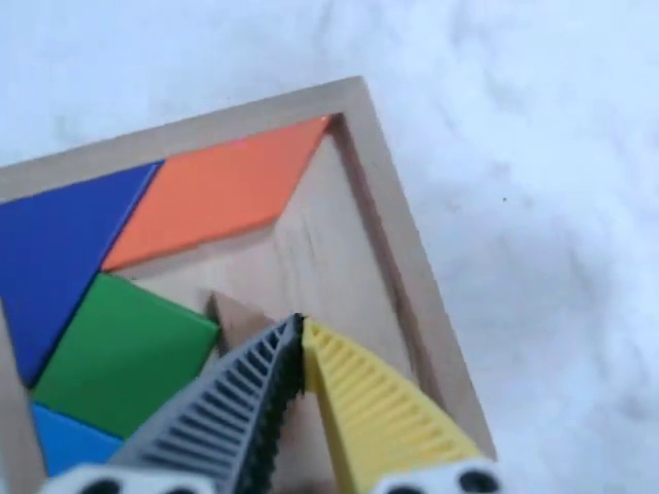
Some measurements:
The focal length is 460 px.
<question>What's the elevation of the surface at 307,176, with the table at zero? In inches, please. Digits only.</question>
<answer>0.0</answer>
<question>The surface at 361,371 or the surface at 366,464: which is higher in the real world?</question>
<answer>surface at 366,464</answer>
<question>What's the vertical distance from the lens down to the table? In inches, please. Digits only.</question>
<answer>5.5</answer>
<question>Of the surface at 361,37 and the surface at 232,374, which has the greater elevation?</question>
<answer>surface at 232,374</answer>
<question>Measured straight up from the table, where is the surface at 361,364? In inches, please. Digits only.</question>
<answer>1.4</answer>
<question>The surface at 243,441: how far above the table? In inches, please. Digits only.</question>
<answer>2.1</answer>
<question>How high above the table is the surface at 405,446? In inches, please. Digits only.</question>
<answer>2.3</answer>
